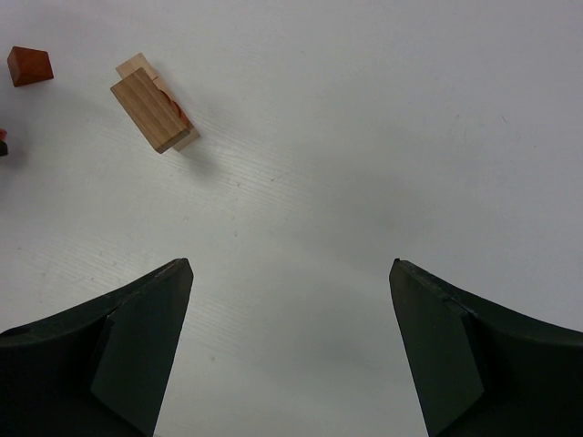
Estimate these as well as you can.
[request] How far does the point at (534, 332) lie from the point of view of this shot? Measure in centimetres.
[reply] 7.0 cm.
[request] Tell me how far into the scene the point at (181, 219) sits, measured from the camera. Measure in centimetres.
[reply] 36.8 cm.
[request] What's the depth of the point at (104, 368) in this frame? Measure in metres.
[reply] 0.082 m.
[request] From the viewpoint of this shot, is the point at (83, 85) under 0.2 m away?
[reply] Nope.
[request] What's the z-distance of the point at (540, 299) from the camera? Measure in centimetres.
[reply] 38.7 cm.
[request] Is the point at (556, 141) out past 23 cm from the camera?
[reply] Yep.
